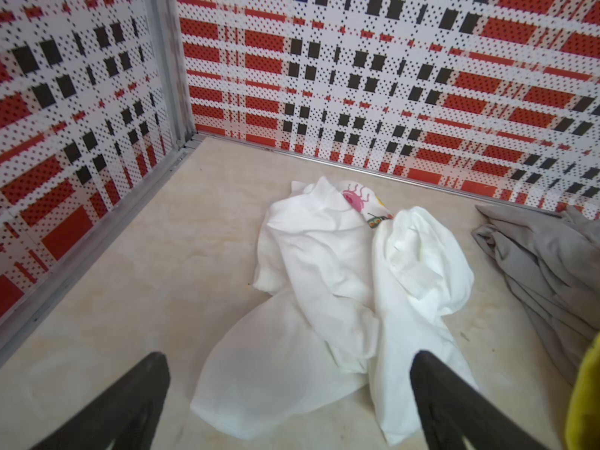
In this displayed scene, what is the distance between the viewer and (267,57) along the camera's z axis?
0.445 metres

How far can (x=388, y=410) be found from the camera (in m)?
0.216

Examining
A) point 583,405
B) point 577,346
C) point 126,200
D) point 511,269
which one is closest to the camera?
point 583,405

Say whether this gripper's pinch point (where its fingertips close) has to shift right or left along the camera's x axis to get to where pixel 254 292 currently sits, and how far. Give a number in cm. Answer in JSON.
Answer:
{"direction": "left", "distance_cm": 5.0}

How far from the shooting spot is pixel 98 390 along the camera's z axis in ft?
0.704

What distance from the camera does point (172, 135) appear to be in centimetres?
52.3

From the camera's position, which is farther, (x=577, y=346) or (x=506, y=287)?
(x=506, y=287)

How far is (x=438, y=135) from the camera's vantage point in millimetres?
500

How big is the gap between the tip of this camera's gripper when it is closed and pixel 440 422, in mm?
50

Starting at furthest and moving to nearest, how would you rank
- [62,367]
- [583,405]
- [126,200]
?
[126,200] → [583,405] → [62,367]

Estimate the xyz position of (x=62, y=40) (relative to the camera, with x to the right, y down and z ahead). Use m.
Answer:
(-0.274, -0.199, 0.277)

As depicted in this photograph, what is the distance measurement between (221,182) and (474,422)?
418 millimetres

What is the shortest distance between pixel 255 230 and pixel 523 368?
35.0cm

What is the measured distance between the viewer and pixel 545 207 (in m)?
0.551

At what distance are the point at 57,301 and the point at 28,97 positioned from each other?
0.206m

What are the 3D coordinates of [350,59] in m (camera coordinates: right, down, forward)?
(0.085, -0.263, 0.431)

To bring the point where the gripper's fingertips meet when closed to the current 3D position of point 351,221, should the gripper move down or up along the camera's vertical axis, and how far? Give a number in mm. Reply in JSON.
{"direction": "up", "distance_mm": 55}

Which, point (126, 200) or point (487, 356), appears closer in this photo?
point (487, 356)

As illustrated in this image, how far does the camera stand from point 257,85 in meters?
0.478

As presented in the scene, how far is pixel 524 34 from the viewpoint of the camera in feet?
1.247

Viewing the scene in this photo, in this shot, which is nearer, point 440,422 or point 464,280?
point 440,422

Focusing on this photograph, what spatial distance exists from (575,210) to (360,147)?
43.3 cm

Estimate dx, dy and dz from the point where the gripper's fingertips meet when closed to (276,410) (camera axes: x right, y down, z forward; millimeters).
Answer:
(-17, 106, 134)

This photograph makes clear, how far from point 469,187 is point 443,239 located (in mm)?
380

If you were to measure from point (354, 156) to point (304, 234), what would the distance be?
0.315 metres

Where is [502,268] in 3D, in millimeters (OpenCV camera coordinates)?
(284, 57, 371)

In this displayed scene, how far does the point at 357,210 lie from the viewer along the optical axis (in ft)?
1.056
